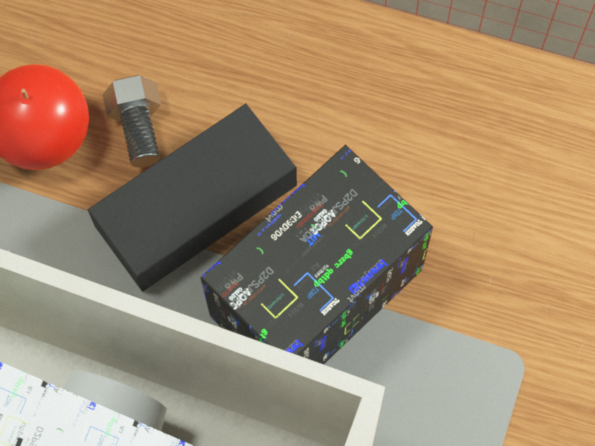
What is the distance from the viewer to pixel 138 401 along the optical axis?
0.83 meters

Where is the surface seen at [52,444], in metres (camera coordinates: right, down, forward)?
(-0.122, 0.111, 0.728)

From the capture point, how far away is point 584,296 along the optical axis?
3.029 feet

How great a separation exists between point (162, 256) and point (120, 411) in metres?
0.11

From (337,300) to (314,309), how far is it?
0.01 metres

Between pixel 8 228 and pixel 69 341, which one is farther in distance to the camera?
pixel 8 228

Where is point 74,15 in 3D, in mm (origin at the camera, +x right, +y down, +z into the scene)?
(-152, -141, 991)

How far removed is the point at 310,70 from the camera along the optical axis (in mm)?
976

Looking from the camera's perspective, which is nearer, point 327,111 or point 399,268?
point 399,268

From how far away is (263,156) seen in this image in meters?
0.92

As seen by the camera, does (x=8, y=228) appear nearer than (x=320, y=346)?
No

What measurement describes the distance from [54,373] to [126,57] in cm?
22.1

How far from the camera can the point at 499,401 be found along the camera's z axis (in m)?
0.90

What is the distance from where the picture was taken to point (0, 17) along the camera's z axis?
0.99 m

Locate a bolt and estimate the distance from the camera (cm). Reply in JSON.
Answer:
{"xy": [134, 116], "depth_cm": 94.1}

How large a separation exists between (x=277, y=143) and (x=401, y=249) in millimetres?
125

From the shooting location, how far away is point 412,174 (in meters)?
0.95

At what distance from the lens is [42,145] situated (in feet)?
2.98
